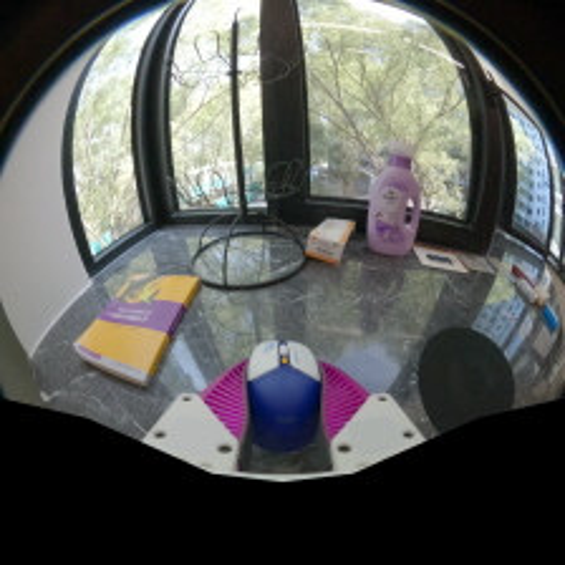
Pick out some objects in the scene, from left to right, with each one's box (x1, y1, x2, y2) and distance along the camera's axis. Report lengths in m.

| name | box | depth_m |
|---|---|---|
| yellow book | [73, 275, 199, 386] | 0.263 |
| black wire rack | [169, 10, 308, 290] | 0.634 |
| small white orange box | [305, 217, 356, 265] | 0.434 |
| purple detergent bottle | [366, 141, 421, 255] | 0.454 |
| white card | [414, 245, 469, 272] | 0.481 |

